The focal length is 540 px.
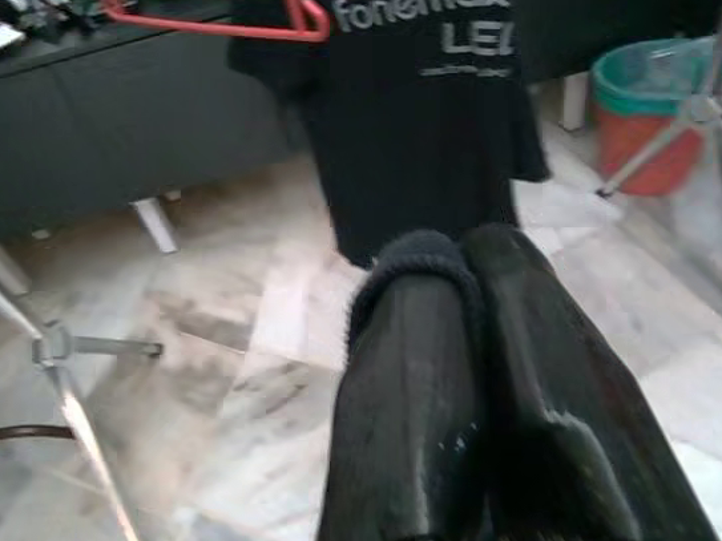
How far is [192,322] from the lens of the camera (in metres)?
1.215

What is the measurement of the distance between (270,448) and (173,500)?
0.583ft

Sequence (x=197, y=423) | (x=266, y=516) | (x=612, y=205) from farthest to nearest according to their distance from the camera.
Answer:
(x=612, y=205), (x=197, y=423), (x=266, y=516)

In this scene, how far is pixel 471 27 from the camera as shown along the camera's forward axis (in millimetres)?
559

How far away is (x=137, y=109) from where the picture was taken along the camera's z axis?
106.8 cm

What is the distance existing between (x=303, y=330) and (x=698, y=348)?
738mm

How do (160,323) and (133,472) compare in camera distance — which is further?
(160,323)

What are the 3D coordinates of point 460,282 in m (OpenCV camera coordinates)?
(0.013, 0.002, 0.072)

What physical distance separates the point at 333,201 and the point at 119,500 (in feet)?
1.882

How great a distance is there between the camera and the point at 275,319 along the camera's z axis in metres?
1.172

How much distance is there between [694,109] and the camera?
2.911 feet

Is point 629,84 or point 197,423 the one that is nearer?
point 197,423

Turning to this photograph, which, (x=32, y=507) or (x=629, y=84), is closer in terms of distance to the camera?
(x=32, y=507)

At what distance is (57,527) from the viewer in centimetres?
91.7

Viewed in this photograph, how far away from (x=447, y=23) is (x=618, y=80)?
2.733 ft

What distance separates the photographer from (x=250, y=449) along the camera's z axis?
953mm

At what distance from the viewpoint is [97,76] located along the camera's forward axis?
100.9 centimetres

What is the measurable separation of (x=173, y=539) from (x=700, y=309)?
997mm

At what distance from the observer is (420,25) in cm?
58.5

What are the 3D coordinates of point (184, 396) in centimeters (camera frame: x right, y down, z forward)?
(-34.7, 24.8, 106.6)

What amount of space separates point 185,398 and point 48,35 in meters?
0.758

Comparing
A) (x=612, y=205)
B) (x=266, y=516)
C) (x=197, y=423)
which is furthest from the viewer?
(x=612, y=205)

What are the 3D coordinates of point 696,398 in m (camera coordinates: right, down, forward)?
(0.547, 0.208, 0.862)
